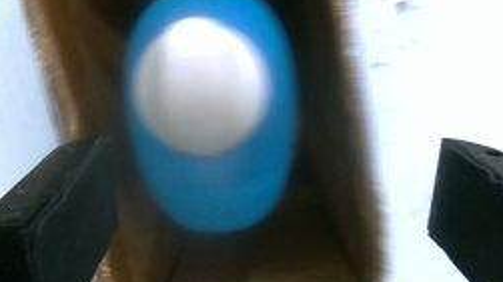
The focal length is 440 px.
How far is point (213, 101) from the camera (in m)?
0.10
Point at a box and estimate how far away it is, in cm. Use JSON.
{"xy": [279, 281], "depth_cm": 17.8}
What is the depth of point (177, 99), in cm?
10.3
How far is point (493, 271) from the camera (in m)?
0.08
